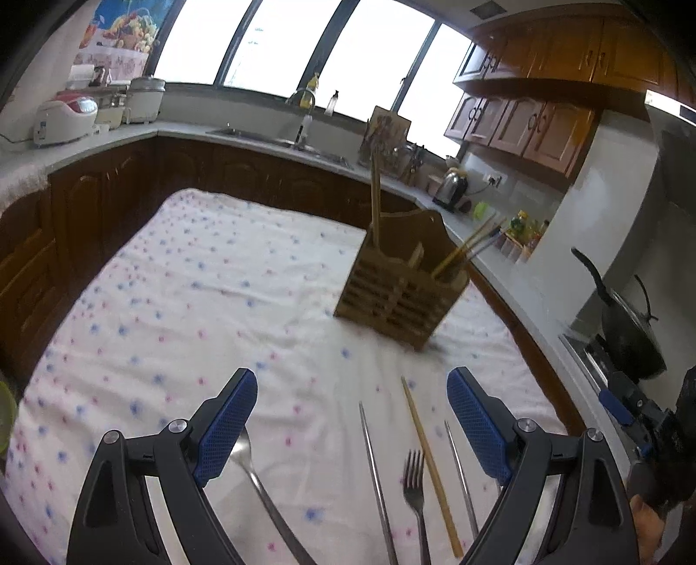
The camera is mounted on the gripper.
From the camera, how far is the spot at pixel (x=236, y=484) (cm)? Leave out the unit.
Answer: 14.1
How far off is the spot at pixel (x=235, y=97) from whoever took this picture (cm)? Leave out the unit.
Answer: 128.2
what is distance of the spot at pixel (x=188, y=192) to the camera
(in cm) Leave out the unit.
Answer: 46.0
